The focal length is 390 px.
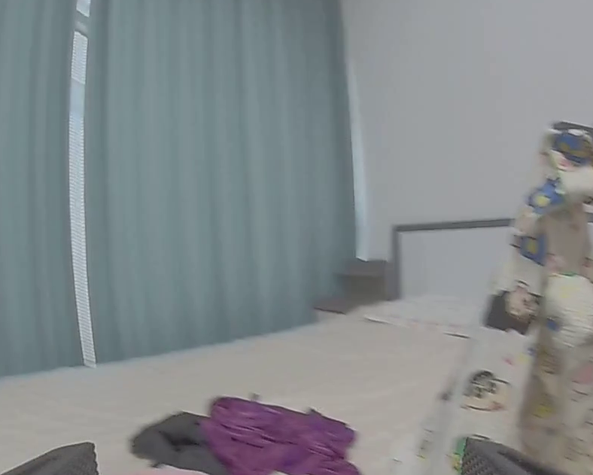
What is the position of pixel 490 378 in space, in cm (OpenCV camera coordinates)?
(18.4, 13.1, 33.4)

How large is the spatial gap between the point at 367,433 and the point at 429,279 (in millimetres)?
1371

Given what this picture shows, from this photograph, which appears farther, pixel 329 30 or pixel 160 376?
pixel 329 30

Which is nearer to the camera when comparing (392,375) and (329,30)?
(392,375)

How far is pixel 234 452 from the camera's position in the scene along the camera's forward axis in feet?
2.051

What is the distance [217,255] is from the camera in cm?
188.7

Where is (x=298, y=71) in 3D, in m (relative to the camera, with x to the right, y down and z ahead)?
(0.017, -0.984, 2.221)

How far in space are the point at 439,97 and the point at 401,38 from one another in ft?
1.532

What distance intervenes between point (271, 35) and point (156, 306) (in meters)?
1.625

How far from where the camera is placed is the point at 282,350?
4.713 feet

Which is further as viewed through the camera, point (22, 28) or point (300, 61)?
point (300, 61)

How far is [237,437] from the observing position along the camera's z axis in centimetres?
65.0

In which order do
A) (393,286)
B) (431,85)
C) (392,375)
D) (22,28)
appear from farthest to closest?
1. (393,286)
2. (431,85)
3. (22,28)
4. (392,375)

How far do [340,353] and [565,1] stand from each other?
1734mm

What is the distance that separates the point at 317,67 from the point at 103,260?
5.485ft

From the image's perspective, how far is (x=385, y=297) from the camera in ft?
7.317

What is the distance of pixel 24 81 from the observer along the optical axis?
1373 mm

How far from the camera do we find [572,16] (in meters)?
1.313

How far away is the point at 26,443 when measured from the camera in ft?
2.305

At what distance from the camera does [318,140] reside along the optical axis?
2.292m

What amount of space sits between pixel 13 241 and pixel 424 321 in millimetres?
1728

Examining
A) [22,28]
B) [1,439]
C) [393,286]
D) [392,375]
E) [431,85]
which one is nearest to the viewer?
[1,439]

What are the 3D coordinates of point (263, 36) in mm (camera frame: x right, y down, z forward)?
(-178, -1150, 2086)
